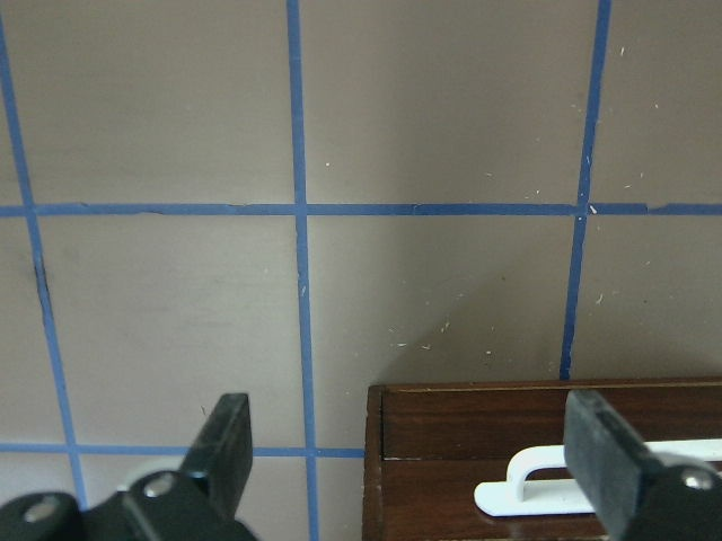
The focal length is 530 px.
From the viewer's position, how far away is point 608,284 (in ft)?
1.52

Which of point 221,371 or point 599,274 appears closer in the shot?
point 599,274

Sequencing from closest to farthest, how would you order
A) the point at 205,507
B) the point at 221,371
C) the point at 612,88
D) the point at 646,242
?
the point at 205,507 → the point at 612,88 → the point at 646,242 → the point at 221,371

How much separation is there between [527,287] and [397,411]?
0.514 feet

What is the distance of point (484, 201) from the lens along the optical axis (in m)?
0.45

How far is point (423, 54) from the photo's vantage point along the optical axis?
1.370 feet

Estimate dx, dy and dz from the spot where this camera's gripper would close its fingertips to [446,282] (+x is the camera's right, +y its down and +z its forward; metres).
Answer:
(0.056, -0.027, 0.306)

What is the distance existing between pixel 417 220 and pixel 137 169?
0.796 ft

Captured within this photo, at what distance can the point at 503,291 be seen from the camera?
0.47m

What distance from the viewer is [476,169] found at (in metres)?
0.44

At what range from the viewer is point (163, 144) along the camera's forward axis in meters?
0.44

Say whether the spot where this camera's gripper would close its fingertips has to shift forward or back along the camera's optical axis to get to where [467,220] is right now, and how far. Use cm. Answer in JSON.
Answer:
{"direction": "forward", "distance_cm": 29.2}

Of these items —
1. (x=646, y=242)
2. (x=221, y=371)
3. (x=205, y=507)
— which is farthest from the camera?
(x=221, y=371)

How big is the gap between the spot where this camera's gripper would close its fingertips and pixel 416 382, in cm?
34.0

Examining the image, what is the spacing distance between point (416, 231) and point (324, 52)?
0.537ft

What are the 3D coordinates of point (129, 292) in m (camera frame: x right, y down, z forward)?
(-0.217, 0.021, 0.476)

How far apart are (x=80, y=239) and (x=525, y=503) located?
41.5 centimetres

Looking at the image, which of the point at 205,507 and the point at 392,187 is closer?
the point at 205,507

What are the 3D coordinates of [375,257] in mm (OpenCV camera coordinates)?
(5, -10, 462)

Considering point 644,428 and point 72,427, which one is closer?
point 644,428

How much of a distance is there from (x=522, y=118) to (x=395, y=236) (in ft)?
0.46

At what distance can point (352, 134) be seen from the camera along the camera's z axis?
435 mm

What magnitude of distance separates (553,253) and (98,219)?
1.300ft

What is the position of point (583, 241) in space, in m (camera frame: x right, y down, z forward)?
(0.184, -0.024, 0.454)

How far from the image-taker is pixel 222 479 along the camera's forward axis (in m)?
0.12

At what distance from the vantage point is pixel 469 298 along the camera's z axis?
46.9cm

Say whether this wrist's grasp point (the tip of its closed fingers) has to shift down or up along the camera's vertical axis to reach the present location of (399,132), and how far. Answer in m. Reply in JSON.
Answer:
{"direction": "up", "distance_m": 0.151}
